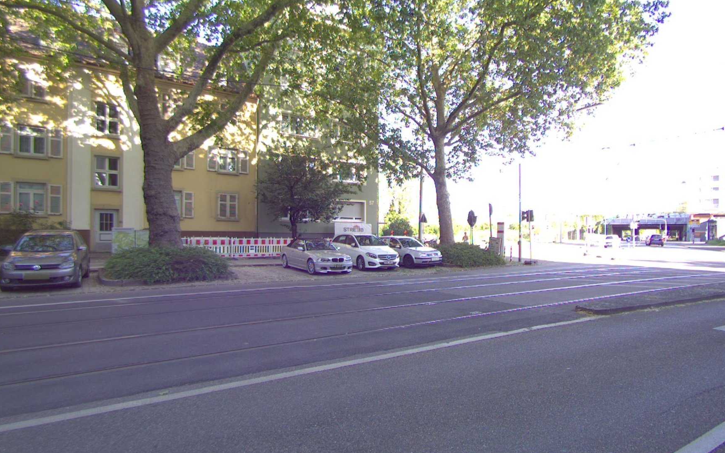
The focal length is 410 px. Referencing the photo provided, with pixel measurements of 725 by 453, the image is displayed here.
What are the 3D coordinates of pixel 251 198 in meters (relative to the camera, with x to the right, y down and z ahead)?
(-7.56, -1.83, 27.85)

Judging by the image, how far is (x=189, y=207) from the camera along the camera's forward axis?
25579mm

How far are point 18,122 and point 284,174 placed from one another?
1380 cm

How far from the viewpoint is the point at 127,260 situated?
12.5m

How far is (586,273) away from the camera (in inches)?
575

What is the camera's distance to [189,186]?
2568 cm

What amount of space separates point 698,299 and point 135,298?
1225 cm

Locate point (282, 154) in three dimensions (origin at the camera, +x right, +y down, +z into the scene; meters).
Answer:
(-4.92, -4.27, 25.36)

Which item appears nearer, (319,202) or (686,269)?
(686,269)

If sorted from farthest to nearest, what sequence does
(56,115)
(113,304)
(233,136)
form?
(233,136) → (56,115) → (113,304)

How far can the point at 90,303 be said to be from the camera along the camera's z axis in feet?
26.1

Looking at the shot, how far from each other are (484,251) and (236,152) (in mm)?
16992

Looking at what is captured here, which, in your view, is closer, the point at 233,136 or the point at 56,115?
the point at 56,115

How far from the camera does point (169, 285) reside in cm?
1170

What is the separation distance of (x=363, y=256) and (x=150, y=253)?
322 inches

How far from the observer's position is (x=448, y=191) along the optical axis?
913 inches

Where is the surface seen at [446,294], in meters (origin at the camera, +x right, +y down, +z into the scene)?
(1.94, 1.51, 9.44)

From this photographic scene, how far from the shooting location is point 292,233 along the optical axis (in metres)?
27.0

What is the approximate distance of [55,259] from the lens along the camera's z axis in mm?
10989

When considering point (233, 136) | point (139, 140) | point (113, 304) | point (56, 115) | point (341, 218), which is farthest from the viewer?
point (341, 218)

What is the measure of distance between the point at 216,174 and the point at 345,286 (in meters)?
18.8

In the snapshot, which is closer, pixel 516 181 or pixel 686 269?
pixel 686 269

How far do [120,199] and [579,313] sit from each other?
24.1 m
